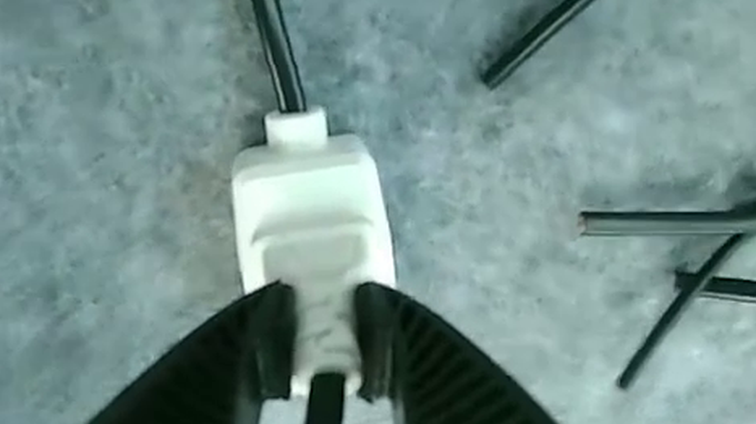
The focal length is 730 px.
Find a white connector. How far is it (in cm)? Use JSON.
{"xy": [313, 225], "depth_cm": 11.4}
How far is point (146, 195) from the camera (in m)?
0.12
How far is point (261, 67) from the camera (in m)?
0.12
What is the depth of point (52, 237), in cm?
12.7
